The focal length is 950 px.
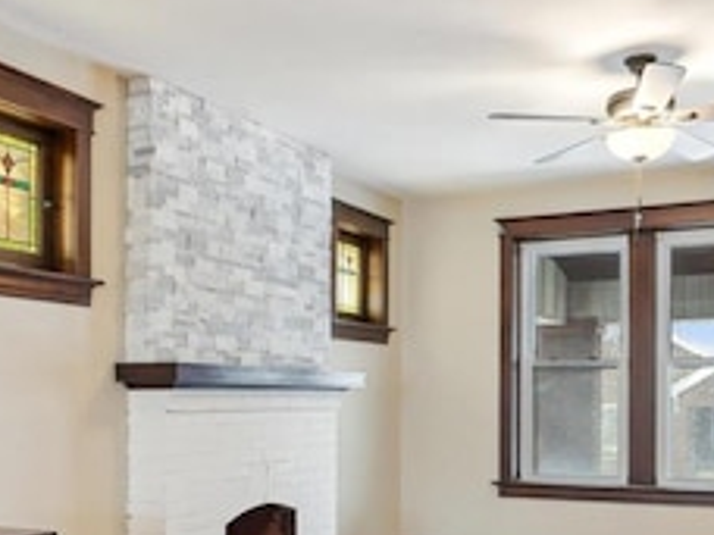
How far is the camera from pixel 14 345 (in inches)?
143

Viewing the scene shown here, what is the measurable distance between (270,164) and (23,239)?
60.7 inches

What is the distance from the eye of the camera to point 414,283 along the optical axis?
22.1 ft

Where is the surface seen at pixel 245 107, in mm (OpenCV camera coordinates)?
(-538, -750, 4772)

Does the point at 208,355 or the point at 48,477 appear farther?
the point at 208,355

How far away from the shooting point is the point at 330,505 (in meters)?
5.23

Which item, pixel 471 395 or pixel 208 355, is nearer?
pixel 208 355

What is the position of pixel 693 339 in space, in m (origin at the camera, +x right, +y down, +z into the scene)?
(2.11, 0.47, 5.94)

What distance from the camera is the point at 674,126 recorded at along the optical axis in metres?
4.18

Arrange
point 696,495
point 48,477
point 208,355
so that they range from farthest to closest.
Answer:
point 696,495 → point 208,355 → point 48,477

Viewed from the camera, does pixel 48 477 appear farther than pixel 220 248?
No

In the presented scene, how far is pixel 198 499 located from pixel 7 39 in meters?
2.05

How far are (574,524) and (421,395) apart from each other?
1.38 m

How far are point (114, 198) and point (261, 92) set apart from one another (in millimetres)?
855

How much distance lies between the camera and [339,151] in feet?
18.3

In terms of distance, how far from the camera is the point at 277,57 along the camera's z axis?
4.07 meters

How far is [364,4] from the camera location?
352cm

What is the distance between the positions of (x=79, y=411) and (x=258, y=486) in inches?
42.7

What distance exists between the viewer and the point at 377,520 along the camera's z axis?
6.24 metres

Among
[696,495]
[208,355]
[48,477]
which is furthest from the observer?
[696,495]

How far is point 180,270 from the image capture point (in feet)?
14.1

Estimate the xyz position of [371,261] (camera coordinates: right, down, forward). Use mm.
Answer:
(96, -17, 6524)

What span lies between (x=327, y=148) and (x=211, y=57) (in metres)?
1.49
